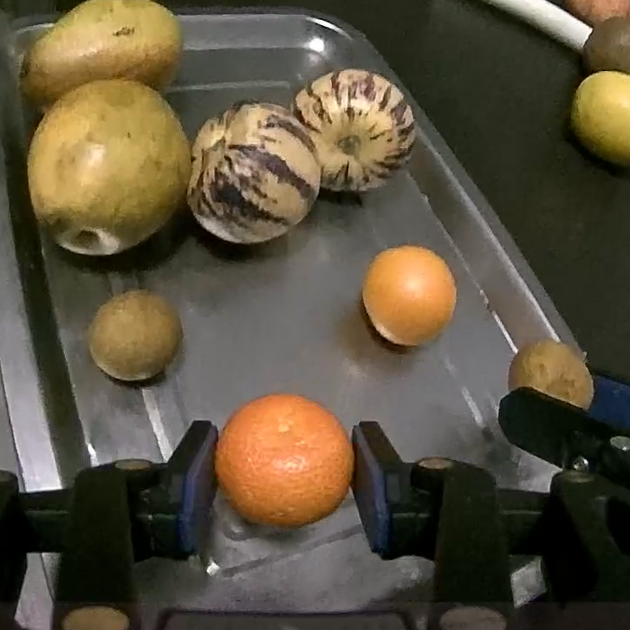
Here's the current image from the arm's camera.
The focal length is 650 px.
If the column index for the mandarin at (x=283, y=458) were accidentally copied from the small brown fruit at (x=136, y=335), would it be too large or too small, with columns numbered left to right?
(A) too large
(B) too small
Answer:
B
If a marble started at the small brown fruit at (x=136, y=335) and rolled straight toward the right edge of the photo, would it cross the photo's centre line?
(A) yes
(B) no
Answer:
A
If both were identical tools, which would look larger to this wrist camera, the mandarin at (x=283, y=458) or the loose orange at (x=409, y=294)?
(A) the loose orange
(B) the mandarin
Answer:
B
